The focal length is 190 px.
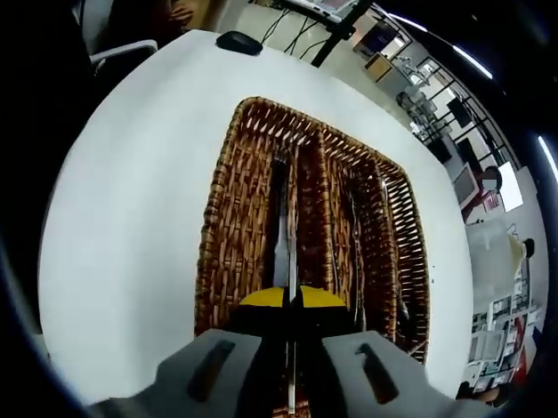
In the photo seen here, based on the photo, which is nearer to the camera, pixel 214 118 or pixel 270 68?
pixel 214 118

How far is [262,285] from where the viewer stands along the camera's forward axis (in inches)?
5.70

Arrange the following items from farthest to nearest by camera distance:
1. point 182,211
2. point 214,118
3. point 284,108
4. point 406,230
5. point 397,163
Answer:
1. point 397,163
2. point 406,230
3. point 214,118
4. point 284,108
5. point 182,211

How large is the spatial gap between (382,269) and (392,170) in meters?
0.15

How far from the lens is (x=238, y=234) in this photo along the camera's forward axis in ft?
0.51

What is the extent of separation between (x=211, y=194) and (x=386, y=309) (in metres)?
0.19

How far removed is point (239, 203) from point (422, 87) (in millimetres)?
6194

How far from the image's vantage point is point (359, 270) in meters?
0.19

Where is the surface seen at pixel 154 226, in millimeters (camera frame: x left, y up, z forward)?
(102, -15, 130)

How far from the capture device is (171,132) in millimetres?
163

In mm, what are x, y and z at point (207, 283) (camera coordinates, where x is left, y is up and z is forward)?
(39, -40, 91)

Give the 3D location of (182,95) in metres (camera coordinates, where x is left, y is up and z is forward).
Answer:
(0.125, 0.142, 0.184)

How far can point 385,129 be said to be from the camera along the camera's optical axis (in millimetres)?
398

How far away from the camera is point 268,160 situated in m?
0.20

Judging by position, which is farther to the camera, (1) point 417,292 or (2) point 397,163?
(2) point 397,163

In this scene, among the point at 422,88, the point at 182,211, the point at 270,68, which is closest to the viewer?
the point at 182,211

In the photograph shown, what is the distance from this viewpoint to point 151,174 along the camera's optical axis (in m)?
0.14

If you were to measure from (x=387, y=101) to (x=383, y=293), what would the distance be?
4730mm

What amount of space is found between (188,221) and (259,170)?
0.09 metres

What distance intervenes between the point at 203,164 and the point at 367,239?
0.19m

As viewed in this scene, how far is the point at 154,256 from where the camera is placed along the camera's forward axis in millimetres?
122

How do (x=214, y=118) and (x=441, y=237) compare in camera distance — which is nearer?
(x=214, y=118)

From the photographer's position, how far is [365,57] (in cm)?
401.1
